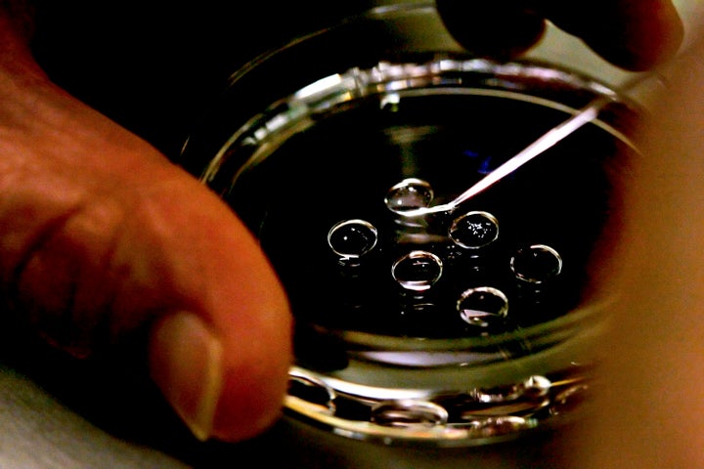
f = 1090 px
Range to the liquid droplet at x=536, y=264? 4.5 inches.
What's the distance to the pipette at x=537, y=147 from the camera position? 5.1 inches.
